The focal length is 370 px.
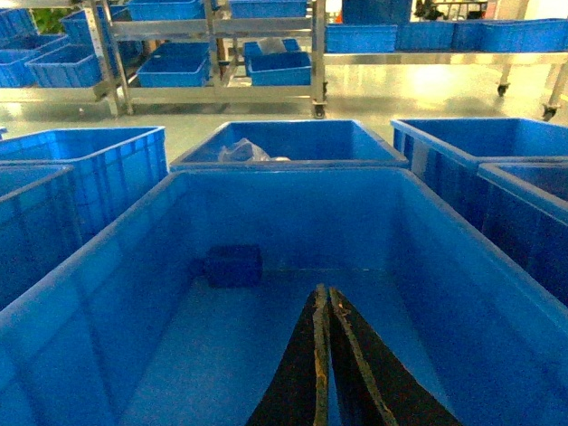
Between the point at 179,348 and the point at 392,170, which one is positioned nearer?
the point at 179,348

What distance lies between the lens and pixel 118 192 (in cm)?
72.4

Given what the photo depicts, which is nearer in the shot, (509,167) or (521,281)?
(521,281)

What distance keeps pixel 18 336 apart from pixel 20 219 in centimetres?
29.6

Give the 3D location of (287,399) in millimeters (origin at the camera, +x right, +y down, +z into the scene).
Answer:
(1, 32, 63)

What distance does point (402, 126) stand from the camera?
0.841 metres

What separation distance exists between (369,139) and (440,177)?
15.9 centimetres

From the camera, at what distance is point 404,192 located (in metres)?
0.454

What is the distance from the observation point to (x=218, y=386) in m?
0.354

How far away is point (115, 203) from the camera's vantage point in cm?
70.7

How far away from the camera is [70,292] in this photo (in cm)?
25.1

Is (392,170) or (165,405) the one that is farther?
(392,170)

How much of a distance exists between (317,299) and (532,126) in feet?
3.291

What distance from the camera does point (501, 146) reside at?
0.939m

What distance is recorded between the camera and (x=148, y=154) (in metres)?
0.868

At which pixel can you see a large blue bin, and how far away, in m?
(104, 269), 0.294 m

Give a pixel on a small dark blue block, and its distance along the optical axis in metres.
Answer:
(231, 265), 0.495 metres

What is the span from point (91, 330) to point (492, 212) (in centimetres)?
46.6

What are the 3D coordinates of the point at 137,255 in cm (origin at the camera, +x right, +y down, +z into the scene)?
(-14.1, 4.1, 35.6)
